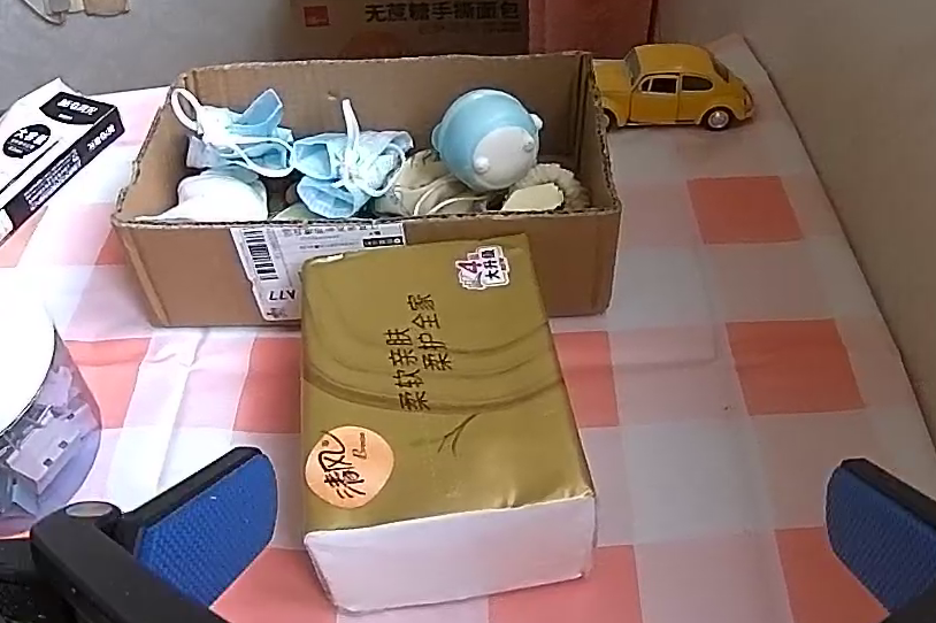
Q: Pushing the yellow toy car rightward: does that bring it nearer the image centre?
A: no
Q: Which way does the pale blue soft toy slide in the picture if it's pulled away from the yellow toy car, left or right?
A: left
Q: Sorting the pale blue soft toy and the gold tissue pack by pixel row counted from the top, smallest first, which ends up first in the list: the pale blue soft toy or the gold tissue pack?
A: the pale blue soft toy
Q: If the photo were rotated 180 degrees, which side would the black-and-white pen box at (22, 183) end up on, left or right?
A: right
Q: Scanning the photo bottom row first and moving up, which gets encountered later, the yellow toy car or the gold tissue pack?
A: the yellow toy car
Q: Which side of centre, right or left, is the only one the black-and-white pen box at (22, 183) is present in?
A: left
